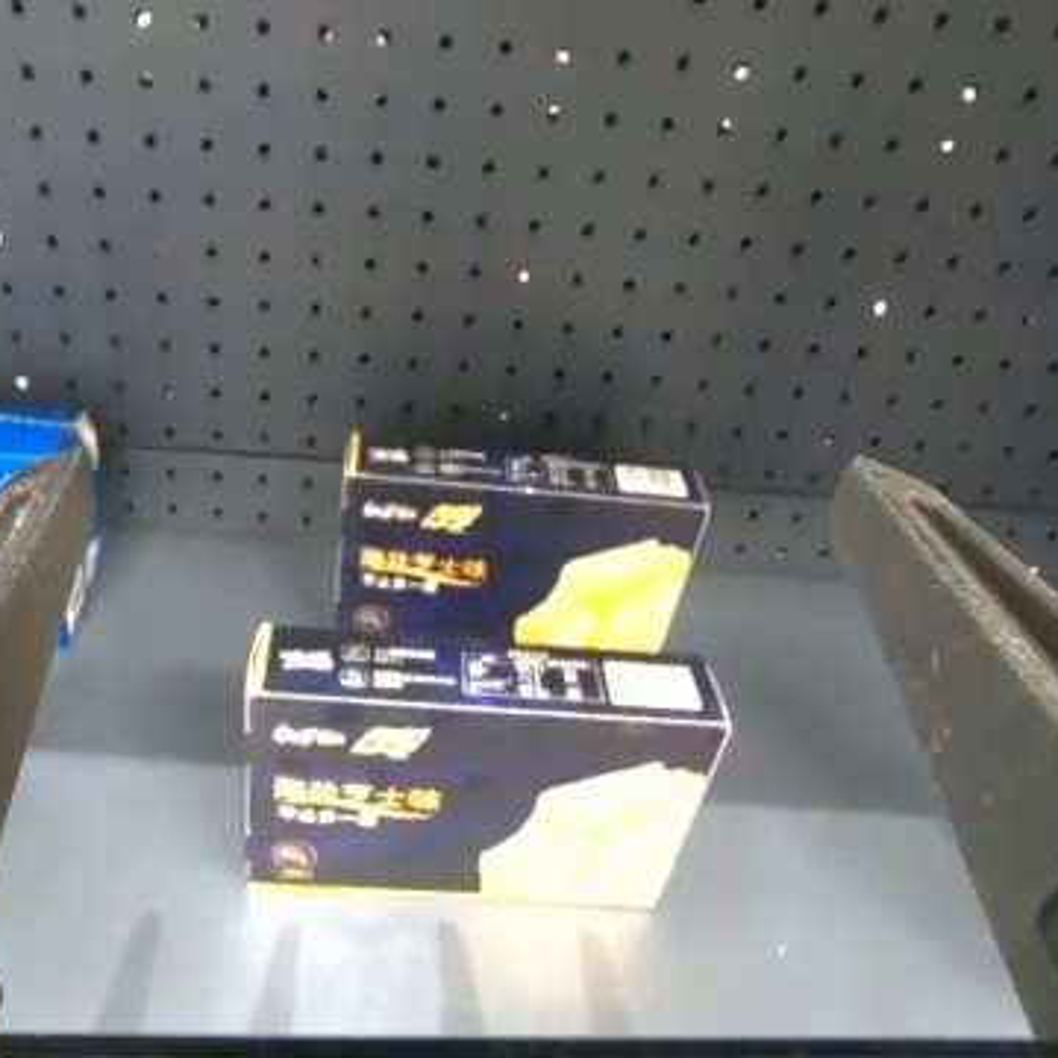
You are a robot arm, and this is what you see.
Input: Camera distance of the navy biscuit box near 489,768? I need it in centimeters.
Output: 36.5cm
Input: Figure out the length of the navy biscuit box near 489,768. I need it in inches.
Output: 7.0in
